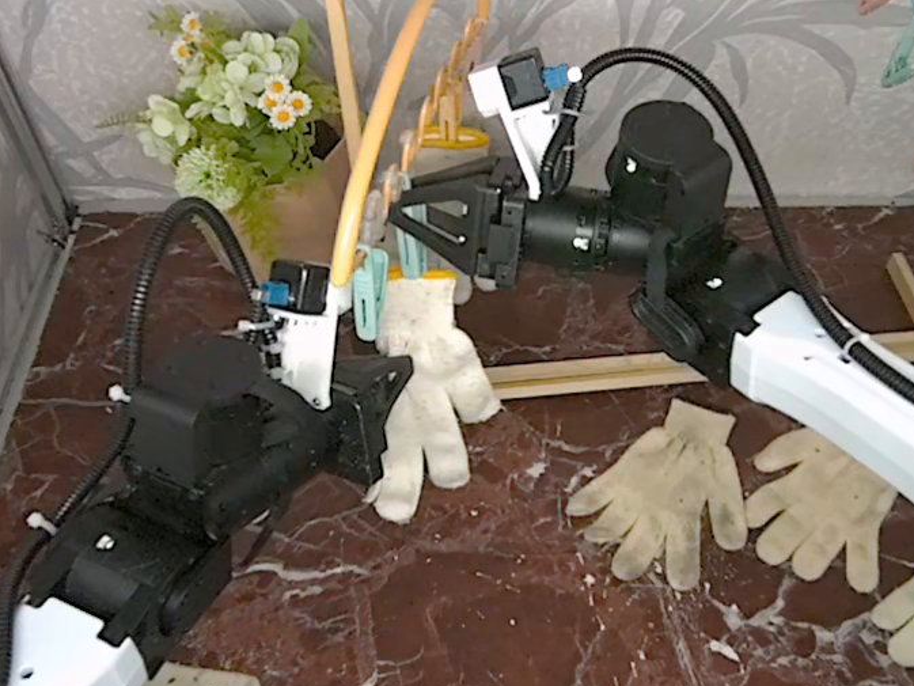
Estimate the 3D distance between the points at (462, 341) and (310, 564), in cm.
33.9
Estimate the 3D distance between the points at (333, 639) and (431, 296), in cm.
36.1
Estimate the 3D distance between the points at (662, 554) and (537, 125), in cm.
47.8
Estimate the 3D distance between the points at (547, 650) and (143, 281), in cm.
53.9
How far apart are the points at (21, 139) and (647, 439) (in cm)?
77.6
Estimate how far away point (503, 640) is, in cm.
89.5
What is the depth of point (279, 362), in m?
0.62
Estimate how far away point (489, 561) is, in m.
0.94
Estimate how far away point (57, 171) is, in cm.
121.6
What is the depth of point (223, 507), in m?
0.58
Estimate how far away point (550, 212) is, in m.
0.66
